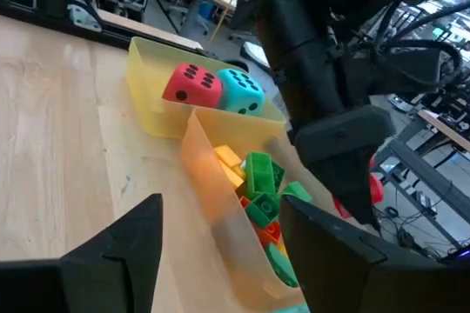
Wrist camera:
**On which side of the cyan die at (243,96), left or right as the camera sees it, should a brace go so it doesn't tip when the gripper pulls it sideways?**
Left

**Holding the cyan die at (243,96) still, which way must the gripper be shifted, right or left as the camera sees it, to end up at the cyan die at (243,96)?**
Right

